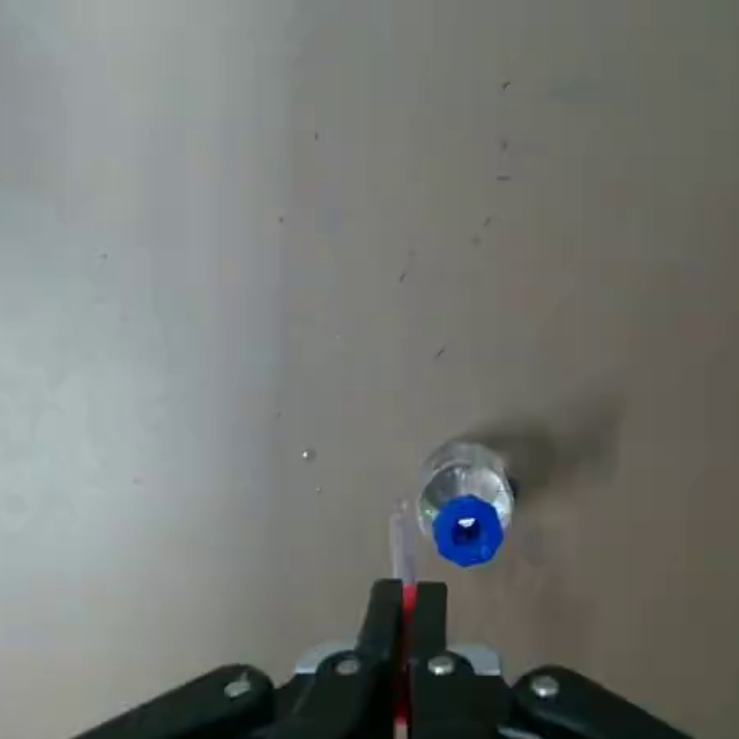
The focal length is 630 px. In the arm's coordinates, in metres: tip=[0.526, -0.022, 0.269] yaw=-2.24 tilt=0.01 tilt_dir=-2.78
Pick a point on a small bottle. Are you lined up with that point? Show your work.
Small bottle: pixel (465, 507)
Where the gripper would land: (432, 426)
Offset right in the picture ≈ 0.019 m
Offset up in the picture ≈ -0.024 m
Picture right, in the arm's axes = (cos(yaw), sin(yaw)) = (cos(-2.24), sin(-2.24)) = (-0.620, -0.784)
Picture up, in the arm's axes = (-sin(yaw), cos(yaw)) = (0.784, -0.620)
Move = offset right · picture right + offset up · picture up = 0.019 · (-0.620, -0.784) + (-0.024) · (0.784, -0.620) = (-0.031, 0.000) m
New position = tip + move = (0.526, -0.022) + (-0.031, 0.000) = (0.495, -0.022) m
Length of the move = √((-0.031)² + 0.000²) = 0.031 m
Lined up (within 0.02 m)? 0.031 ≥ 0.02, so no
